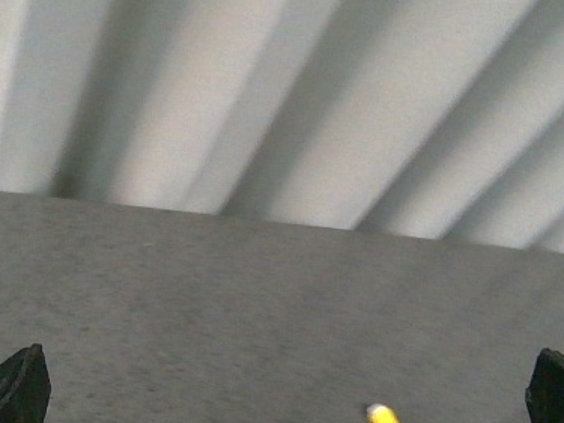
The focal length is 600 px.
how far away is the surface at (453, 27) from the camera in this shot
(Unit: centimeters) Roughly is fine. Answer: Roughly 51cm.
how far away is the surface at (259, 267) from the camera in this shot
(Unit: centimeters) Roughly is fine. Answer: Roughly 54cm.
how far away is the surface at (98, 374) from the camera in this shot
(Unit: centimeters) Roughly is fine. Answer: Roughly 36cm.
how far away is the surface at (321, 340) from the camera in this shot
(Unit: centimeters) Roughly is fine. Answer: Roughly 50cm.
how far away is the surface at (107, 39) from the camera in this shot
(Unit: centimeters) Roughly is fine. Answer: Roughly 41cm.
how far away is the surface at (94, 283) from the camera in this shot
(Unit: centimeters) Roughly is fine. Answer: Roughly 42cm.
